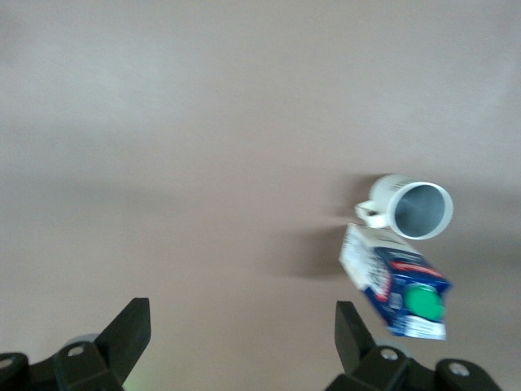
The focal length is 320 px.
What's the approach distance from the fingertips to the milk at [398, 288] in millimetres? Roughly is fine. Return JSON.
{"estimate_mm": 193}
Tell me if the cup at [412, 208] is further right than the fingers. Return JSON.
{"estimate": true}
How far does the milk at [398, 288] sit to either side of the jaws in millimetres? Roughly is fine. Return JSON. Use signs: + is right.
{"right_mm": 166}
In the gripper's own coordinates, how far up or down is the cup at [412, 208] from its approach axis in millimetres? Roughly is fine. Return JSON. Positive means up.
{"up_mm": 16}
